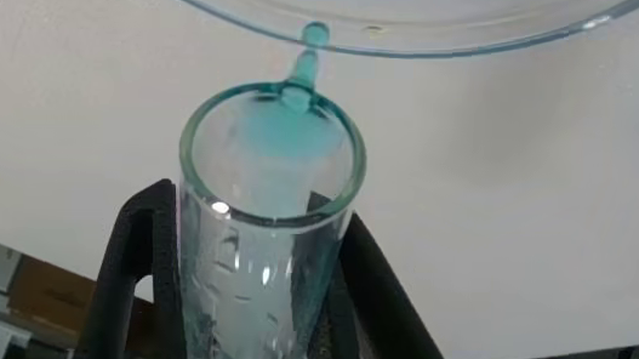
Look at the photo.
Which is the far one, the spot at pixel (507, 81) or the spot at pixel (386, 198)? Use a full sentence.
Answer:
Of the spot at pixel (507, 81) and the spot at pixel (386, 198), the one sitting further away is the spot at pixel (386, 198).
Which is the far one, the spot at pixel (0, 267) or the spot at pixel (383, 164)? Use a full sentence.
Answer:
Of the spot at pixel (0, 267) and the spot at pixel (383, 164), the one sitting further away is the spot at pixel (0, 267).
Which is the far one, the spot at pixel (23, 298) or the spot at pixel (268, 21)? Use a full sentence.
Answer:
Of the spot at pixel (23, 298) and the spot at pixel (268, 21), the one sitting further away is the spot at pixel (23, 298).
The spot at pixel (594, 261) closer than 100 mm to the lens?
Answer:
No.
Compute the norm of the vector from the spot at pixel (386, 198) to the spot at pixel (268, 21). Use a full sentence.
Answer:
The distance of the spot at pixel (386, 198) from the spot at pixel (268, 21) is about 147 mm.
